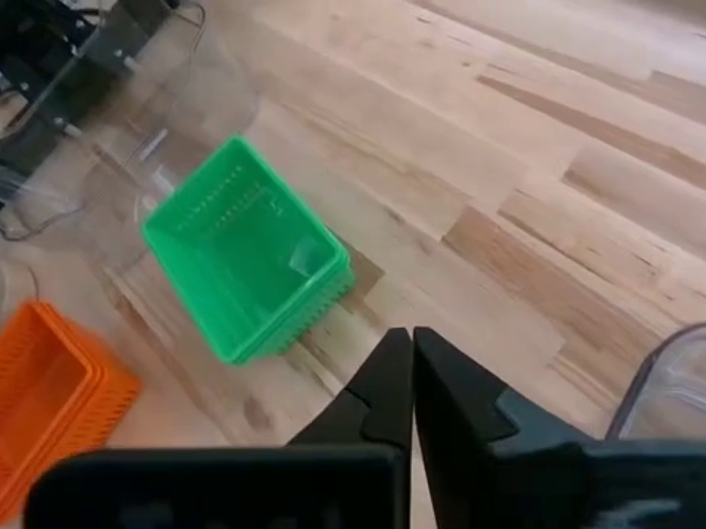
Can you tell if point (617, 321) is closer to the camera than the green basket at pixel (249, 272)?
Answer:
yes
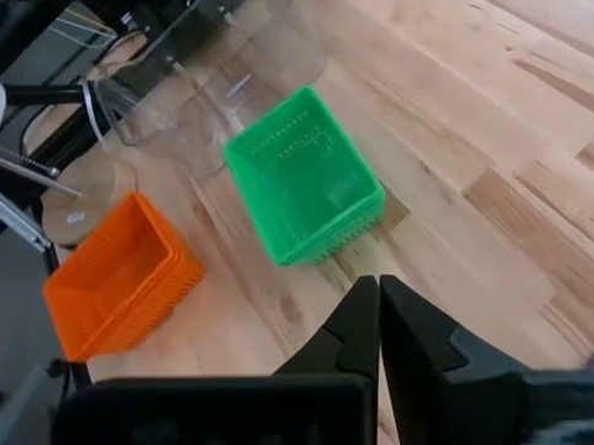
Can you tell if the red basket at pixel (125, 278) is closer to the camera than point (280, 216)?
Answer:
no
